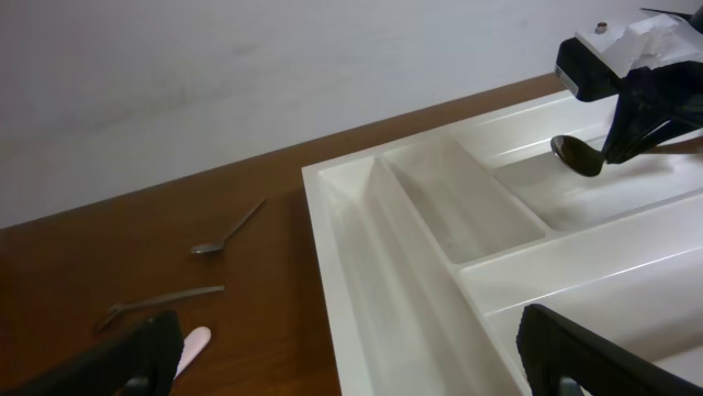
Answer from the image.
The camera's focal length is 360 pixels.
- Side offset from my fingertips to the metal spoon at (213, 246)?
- left: 16.6 cm
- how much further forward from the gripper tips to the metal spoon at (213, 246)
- about 28.3 cm
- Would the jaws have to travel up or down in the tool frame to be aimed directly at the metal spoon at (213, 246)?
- down
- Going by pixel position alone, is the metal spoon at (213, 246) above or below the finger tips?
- above
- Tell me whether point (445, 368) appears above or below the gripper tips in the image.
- below
